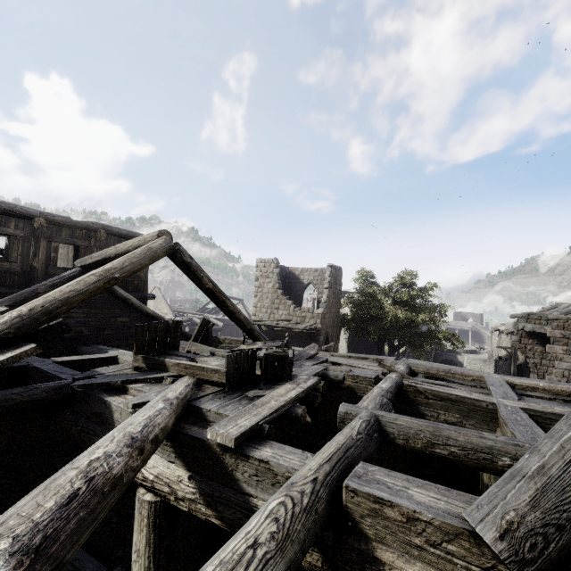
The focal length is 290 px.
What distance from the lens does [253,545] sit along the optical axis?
1.71 meters

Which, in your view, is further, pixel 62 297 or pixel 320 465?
pixel 62 297

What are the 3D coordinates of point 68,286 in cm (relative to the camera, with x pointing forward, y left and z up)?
(501, 381, -2)

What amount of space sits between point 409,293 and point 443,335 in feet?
14.3

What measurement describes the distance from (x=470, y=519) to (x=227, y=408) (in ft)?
9.07

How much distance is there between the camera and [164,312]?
32.2 m

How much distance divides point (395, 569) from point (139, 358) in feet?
16.1

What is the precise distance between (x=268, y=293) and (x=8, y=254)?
52.4 ft

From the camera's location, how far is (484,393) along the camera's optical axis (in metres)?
6.15

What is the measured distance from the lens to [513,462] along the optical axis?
318 cm

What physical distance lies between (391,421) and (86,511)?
351 centimetres

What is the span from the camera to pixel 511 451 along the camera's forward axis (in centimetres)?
322

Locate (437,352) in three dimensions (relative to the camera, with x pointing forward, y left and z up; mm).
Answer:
(44281, -23594, -10448)

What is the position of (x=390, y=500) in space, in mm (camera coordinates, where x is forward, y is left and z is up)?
(2305, -846, -1739)

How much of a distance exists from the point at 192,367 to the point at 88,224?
1045 centimetres

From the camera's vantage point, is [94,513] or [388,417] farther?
[388,417]

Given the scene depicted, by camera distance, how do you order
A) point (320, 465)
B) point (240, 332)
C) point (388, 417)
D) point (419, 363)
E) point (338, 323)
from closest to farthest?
point (320, 465)
point (388, 417)
point (419, 363)
point (338, 323)
point (240, 332)

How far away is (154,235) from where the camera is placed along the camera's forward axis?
269 inches

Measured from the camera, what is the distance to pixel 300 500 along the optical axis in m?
2.21

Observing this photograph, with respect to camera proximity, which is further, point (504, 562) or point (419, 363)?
point (419, 363)

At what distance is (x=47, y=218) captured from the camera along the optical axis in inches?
420

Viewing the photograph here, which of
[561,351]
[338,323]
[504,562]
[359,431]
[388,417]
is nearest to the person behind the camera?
[504,562]

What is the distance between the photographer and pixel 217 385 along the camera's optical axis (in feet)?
15.5
